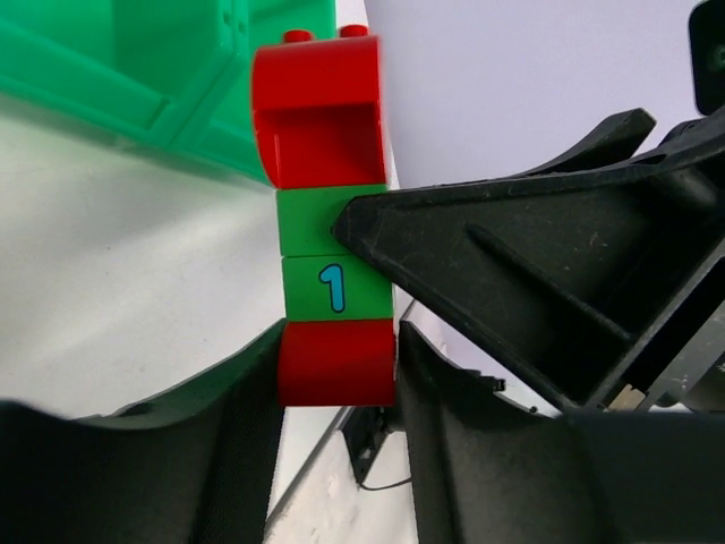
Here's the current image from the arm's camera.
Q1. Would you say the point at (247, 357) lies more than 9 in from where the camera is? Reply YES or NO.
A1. NO.

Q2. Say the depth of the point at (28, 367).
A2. 7.9 in.

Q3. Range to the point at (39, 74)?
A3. 7.1 in.

